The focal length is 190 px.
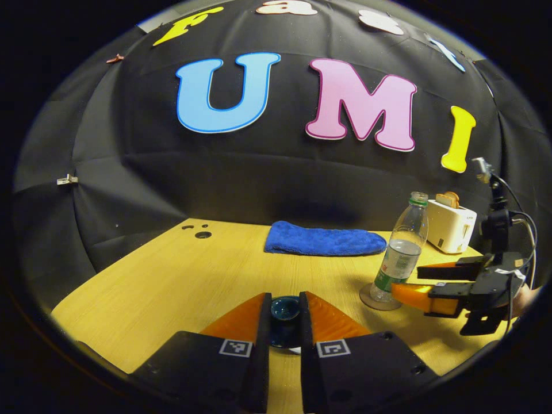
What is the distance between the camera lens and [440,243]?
43.3 cm

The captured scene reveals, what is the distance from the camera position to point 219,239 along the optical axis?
585 mm

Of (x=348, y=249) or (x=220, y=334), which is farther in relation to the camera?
(x=348, y=249)

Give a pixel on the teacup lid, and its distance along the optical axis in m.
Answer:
[285, 310], 0.114 m

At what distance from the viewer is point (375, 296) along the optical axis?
26.9 centimetres

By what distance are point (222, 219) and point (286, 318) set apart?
0.63m

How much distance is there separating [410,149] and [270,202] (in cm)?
52.3

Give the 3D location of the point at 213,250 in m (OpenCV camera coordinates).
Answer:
(-0.182, 0.142, 0.501)

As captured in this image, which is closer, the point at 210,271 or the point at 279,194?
the point at 210,271

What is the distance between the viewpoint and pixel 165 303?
10.06 inches

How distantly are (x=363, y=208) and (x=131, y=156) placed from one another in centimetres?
89.7

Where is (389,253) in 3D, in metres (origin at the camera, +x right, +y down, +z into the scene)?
(0.179, 0.084, 0.247)

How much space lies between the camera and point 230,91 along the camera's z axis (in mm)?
450

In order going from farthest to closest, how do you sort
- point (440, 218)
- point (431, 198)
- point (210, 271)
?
point (431, 198) → point (440, 218) → point (210, 271)

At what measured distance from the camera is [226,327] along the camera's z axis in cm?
8.2

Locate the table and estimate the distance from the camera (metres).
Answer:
[172, 276], 0.350 metres

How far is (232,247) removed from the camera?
0.53 meters

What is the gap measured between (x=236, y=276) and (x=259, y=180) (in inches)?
13.36

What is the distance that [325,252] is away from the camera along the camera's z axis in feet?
1.59
